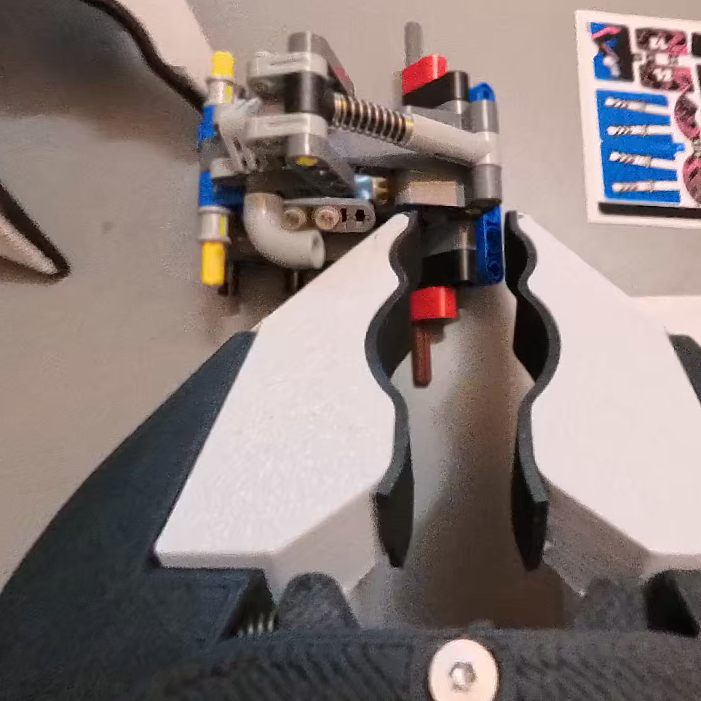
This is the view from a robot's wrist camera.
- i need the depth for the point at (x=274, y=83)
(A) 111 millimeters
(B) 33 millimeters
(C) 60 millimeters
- A
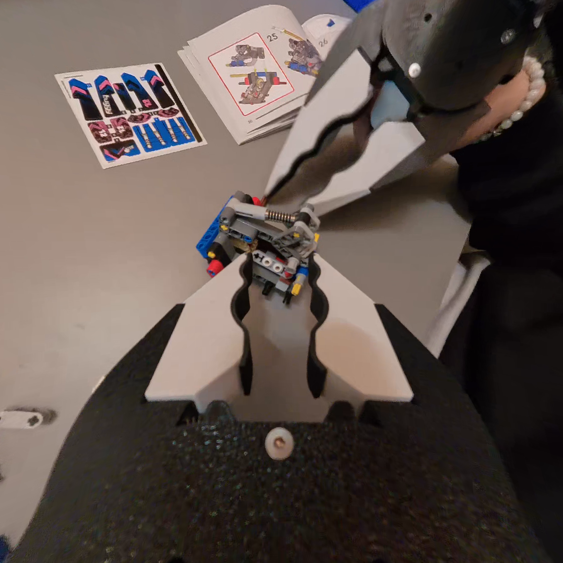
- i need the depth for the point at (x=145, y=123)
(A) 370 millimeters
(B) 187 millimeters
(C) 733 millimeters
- B
